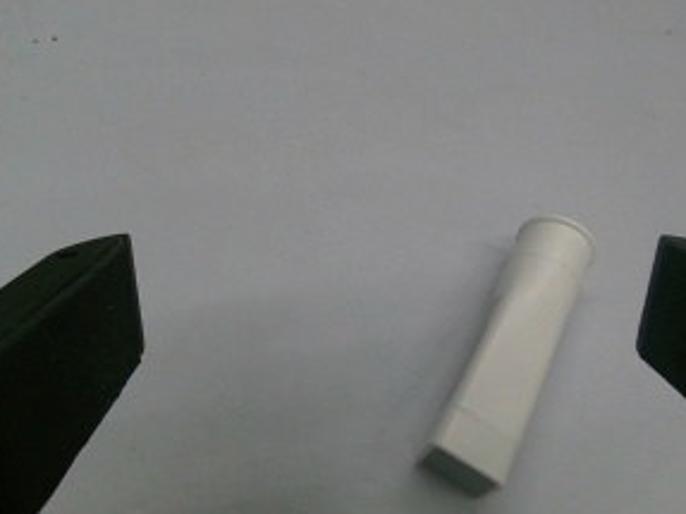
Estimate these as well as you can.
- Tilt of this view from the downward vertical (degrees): 37 degrees
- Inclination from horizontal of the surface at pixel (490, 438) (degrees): 4 degrees
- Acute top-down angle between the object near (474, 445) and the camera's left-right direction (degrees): 59 degrees
